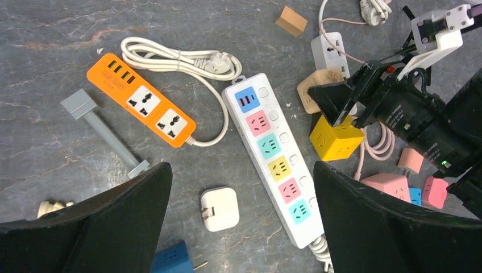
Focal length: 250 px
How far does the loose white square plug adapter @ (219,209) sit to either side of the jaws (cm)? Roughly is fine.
4 cm to the left
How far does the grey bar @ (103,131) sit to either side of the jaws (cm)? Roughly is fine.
19 cm to the left
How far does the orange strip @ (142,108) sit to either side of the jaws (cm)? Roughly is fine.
14 cm to the left
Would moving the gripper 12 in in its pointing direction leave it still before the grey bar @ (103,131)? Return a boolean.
False
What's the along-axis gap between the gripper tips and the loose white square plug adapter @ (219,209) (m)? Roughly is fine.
Roughly 0.08 m
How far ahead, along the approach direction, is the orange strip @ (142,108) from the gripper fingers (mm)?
Roughly 169 mm
